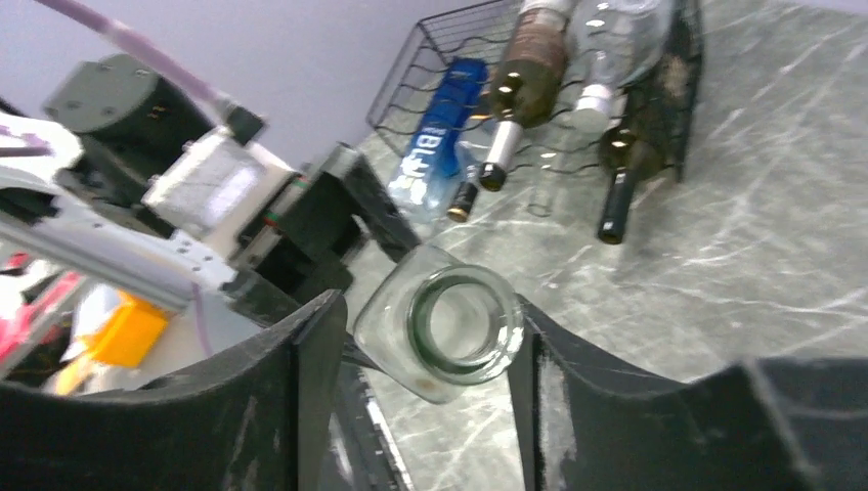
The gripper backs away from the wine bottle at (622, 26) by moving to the left.
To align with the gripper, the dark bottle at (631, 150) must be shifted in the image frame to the left.
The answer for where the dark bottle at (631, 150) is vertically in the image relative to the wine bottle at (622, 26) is down.
